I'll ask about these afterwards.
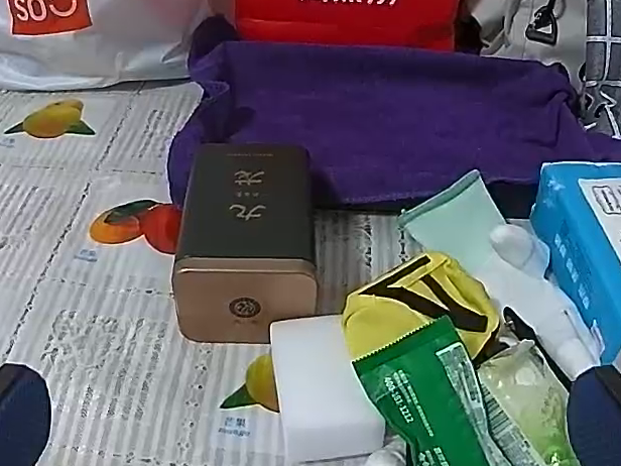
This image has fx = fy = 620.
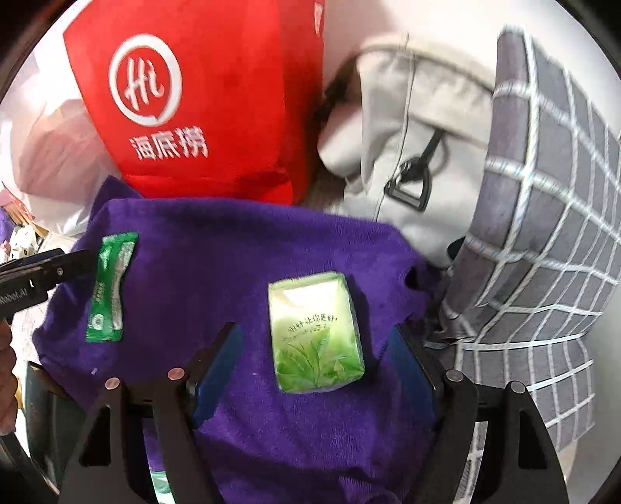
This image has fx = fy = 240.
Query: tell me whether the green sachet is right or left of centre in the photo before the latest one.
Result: right
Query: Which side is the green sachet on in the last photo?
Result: left
